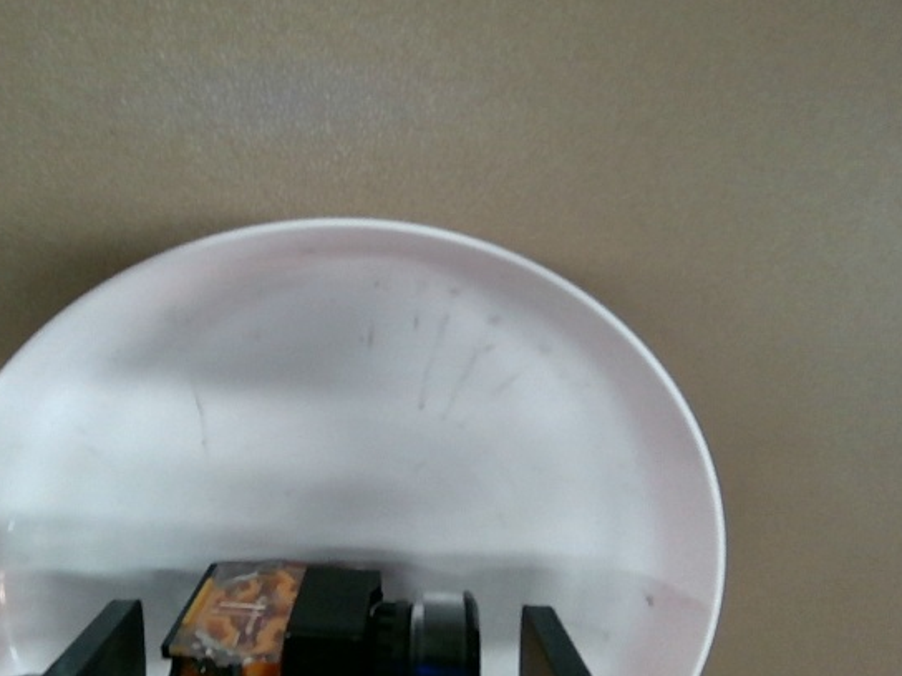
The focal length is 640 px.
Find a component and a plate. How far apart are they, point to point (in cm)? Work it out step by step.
Component: at (282, 648), depth ≈ 13.5 cm
Plate: at (393, 396), depth ≈ 15.4 cm
Offset across the image ≈ 5.8 cm
Depth offset = 15.4 − 13.5 = 1.9 cm
Straight-line distance = √(offset across the image² + depth offset²) = √(5.8² + 1.9²) = 6.1 cm
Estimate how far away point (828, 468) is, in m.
0.173
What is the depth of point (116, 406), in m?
0.147
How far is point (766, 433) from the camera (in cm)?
16.9
